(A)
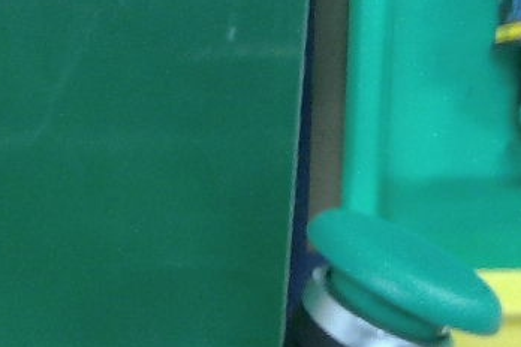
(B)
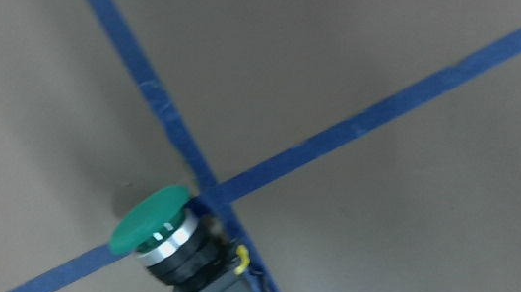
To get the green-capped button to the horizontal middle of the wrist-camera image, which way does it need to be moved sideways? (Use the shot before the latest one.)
Left
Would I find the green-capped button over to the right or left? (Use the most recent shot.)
Left
